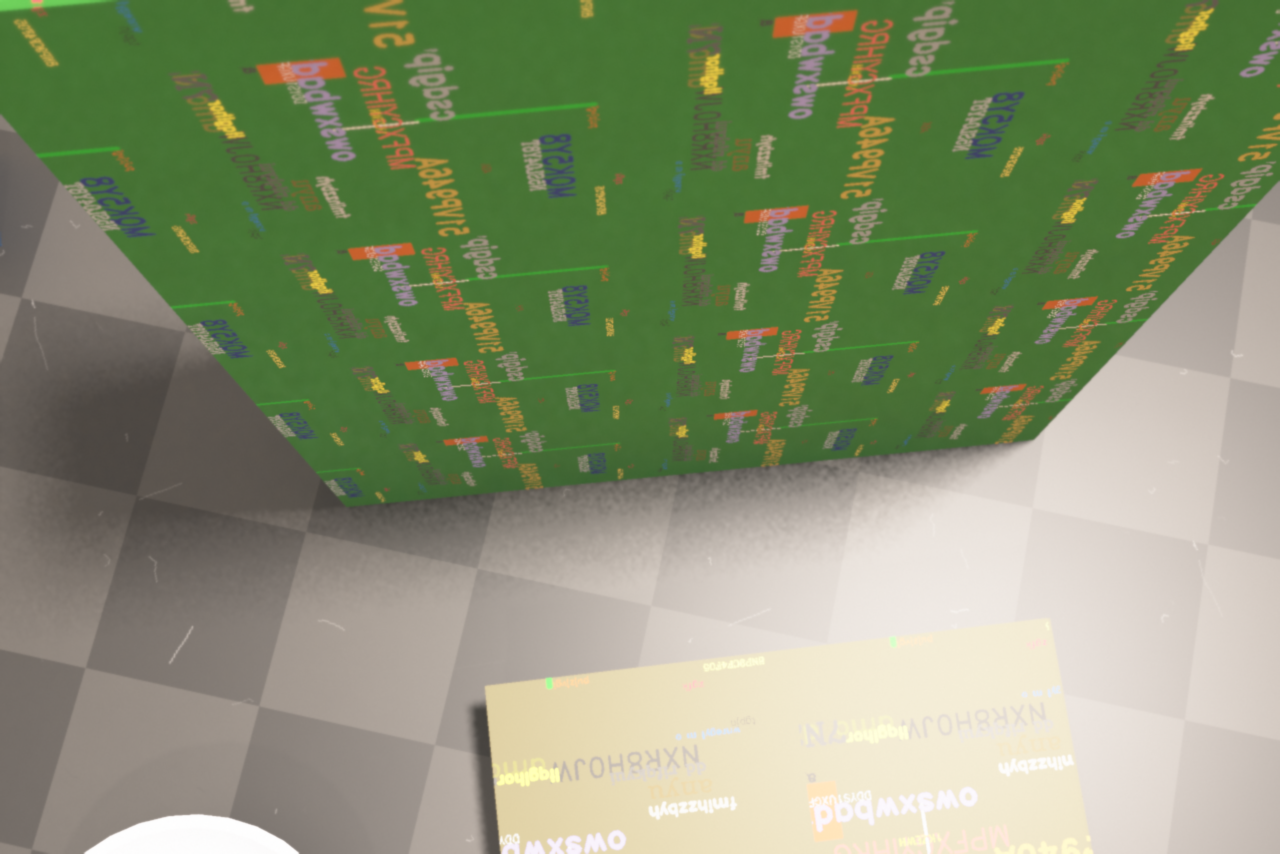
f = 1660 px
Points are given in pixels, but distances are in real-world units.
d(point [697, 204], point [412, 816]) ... 0.23 m
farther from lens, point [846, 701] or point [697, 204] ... point [846, 701]
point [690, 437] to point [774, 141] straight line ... 0.18 m
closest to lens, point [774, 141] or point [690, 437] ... point [774, 141]
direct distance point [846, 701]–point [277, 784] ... 0.15 m
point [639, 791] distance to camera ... 0.42 m
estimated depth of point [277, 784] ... 0.44 m
